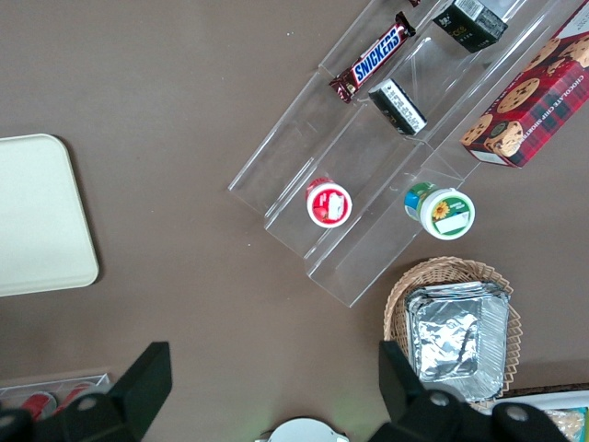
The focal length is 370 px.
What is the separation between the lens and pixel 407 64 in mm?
541

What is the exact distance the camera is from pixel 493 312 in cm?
59.2

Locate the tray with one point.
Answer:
[38,216]

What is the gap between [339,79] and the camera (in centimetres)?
48.0

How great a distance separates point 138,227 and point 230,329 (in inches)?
9.20

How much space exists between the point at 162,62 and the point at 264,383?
0.567 m

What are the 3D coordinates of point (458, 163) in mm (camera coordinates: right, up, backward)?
(238, 82, -550)

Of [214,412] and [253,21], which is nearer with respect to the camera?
[253,21]

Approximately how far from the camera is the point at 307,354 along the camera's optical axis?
66.5cm

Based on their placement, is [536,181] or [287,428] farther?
[287,428]

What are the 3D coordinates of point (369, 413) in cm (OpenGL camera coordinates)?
(13.4, -37.9, -71.0)

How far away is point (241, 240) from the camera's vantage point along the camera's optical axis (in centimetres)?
60.7

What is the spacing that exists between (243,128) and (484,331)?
508 mm

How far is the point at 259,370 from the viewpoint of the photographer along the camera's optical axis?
2.194ft

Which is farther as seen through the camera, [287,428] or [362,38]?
[287,428]

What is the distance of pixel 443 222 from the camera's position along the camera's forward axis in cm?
38.2

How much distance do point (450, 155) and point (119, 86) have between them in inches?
19.78

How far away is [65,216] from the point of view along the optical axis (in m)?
0.579
